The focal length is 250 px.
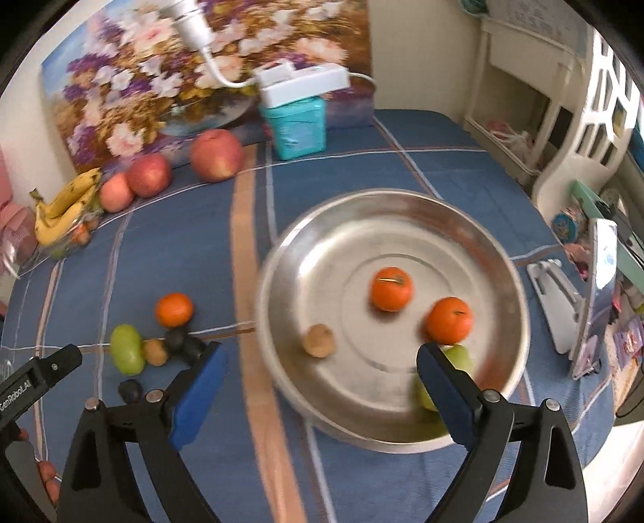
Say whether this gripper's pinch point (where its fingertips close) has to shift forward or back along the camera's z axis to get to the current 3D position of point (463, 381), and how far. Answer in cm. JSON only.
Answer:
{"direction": "back", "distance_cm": 5.7}

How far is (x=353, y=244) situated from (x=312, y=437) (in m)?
0.179

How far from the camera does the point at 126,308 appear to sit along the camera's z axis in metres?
0.221

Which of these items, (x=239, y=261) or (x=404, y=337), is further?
(x=239, y=261)

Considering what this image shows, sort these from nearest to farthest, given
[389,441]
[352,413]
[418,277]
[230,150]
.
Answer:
[389,441]
[352,413]
[418,277]
[230,150]

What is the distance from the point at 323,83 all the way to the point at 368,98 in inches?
4.93

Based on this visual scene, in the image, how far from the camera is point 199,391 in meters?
0.075

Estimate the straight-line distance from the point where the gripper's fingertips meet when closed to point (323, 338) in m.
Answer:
0.053

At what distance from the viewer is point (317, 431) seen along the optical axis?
0.161 meters

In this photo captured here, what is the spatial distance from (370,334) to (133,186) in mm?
403

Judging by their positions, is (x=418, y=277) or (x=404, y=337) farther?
(x=418, y=277)

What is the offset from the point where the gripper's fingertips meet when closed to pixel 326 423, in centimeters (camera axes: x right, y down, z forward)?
(0.2, 5.7, 0.8)

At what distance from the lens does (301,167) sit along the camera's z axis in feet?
1.010

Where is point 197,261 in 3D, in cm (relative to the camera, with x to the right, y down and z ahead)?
(-13.3, -1.6, 24.2)

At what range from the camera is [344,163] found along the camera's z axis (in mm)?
309

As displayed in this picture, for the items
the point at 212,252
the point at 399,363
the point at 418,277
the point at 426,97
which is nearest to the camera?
the point at 399,363

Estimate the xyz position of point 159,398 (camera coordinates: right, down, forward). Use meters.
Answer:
(-0.055, 0.041, 0.063)

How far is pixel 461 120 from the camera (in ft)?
1.409

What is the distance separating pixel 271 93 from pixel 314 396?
0.325 m

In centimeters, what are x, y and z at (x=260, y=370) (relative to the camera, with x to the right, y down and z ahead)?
(-4.9, 7.7, 18.7)

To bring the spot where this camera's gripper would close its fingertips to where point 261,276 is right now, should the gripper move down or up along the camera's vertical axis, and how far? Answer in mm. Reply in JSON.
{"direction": "up", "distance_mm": 37}

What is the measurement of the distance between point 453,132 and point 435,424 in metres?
0.482

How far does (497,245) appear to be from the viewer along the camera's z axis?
0.195 meters

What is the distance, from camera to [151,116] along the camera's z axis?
270mm

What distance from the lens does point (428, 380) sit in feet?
0.296

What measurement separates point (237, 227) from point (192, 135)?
0.753 ft
